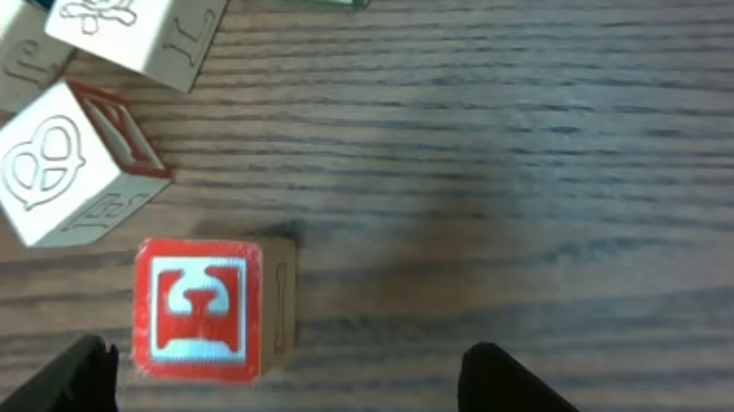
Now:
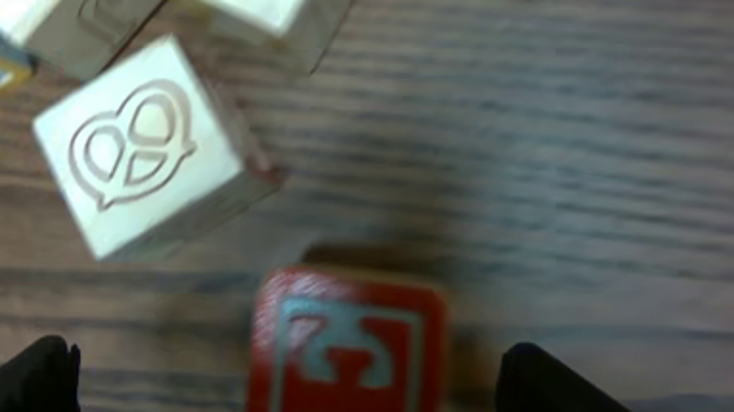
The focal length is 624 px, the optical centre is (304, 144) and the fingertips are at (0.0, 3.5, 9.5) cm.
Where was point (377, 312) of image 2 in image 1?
[217, 261]
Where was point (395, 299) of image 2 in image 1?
[230, 251]
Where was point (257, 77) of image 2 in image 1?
[151, 98]
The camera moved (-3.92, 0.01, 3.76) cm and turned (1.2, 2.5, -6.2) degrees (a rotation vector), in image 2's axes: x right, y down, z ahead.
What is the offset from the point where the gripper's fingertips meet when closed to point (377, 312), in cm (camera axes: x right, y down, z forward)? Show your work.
In image 1: (217, 261)
Lens distortion: small
Corrected for the turn = (217, 261) rotated by (-1.2, -2.5, 6.2) degrees = (176, 264)
Disparity in x = 176 − 377 = -201 px
Pixels from centre = 176 − 304 = -128 px
Depth = (focal length × move right − pixels from centre × move ahead) ÷ disparity = (624 × (-3.92) − (-128) × 3.76) ÷ (-201) = (-2446.08 − (-481.28)) ÷ (-201) = -1964.8 ÷ (-201) = 9.8 cm
Right of the camera = (x − centre x) × depth ÷ focal length = (377 − 304) × 9.8 ÷ 624 = 1.1 cm
Down from the camera = (y − centre y) × depth ÷ focal length = (312 − 144) × 9.8 ÷ 624 = 2.6 cm
Offset = (right, down, depth) − fingertips = (1.1, 2.6, 9.8) − (0.0, 3.5, 9.5) = (1.1, -0.9, 0.3) cm
Between the fingers? maybe
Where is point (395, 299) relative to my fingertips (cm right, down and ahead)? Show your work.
In image 1: (230, 251)
Lens distortion: small
Corrected for the turn = (230, 251) rotated by (-1.2, -2.5, 6.2) degrees = (190, 255)
Disparity in x = 190 − 395 = -205 px
Pixels from centre = 190 − 304 = -114 px
Depth = (focal length × move right − pixels from centre × move ahead) ÷ disparity = (624 × (-3.92) − (-114) × 3.76) ÷ (-205) = (-2446.08 − (-428.64)) ÷ (-205) = -2017.44 ÷ (-205) = 9.8 cm
Right of the camera = (x − centre x) × depth ÷ focal length = (395 − 304) × 9.8 ÷ 624 = 1.4 cm
Down from the camera = (y − centre y) × depth ÷ focal length = (299 − 144) × 9.8 ÷ 624 = 2.4 cm
Offset = (right, down, depth) − fingertips = (1.4, 2.4, 9.8) − (0.0, 3.5, 9.5) = (1.4, -1.1, 0.3) cm
Between the fingers? maybe
